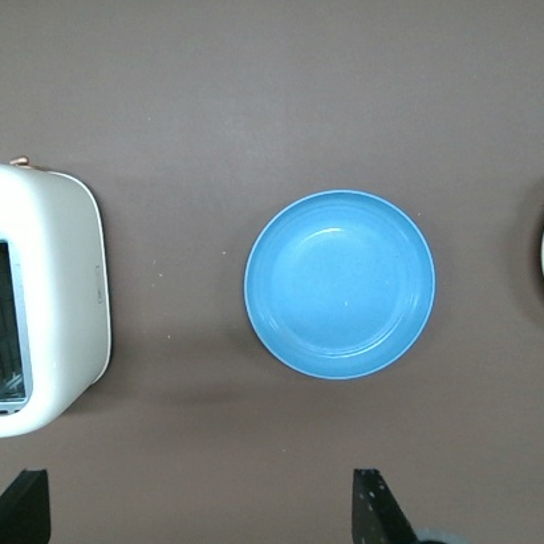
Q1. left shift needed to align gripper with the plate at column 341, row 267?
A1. No

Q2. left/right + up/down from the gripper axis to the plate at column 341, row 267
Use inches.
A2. 4.9 in right; 1.9 in up

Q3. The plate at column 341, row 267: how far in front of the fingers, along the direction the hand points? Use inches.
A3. 15.4 in

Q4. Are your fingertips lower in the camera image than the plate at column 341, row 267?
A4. Yes

